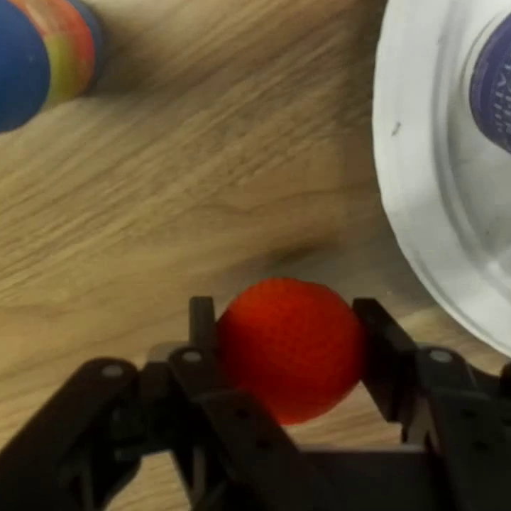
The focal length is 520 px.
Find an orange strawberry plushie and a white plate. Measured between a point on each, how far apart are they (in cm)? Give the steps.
Orange strawberry plushie: at (290, 334), depth ≈ 14.1 cm
White plate: at (460, 190), depth ≈ 16.3 cm
Difference in the image plane ≈ 7.1 cm
Depth difference = 16.3 - 14.1 = 2.2 cm
Straight-line distance = sqrt(difference in the image plane^2 + depth difference^2) = sqrt(7.1^2 + 2.2^2) = 7.4 cm
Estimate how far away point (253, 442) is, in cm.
8.9
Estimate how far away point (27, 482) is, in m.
0.09
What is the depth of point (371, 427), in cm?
22.9
